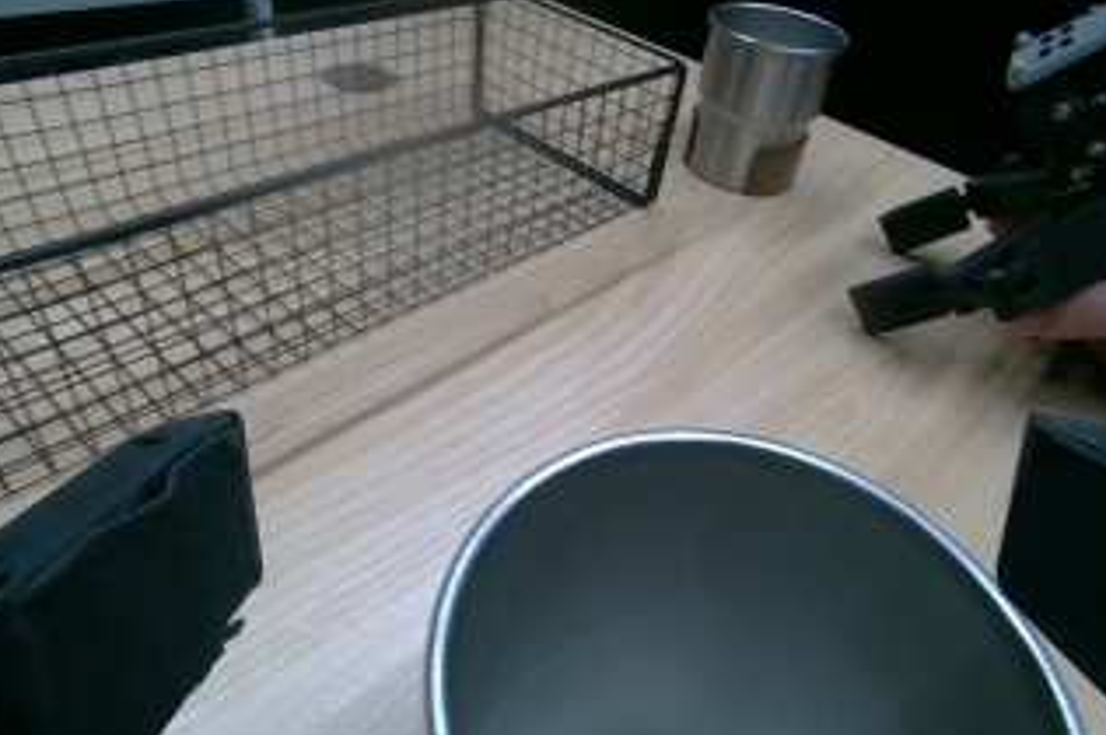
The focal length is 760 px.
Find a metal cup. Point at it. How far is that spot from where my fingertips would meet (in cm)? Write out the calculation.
Where the fingertips would meet: pixel (618, 435), depth ≈ 11.2 cm
Metal cup: pixel (764, 120), depth ≈ 41.2 cm
Forward = object depth - fingertip depth = 41.2 - 11.2 = 30.0 cm
Right of the fingertips ≈ 10.8 cm
Down from the fingertips ≈ -15.4 cm
Distance = √(forward² + right² + down²) = √(30.0² + 10.8² + (-15.4)²) = 35.4 cm
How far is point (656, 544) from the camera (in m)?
0.141
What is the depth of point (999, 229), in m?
0.379
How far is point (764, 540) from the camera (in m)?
0.137
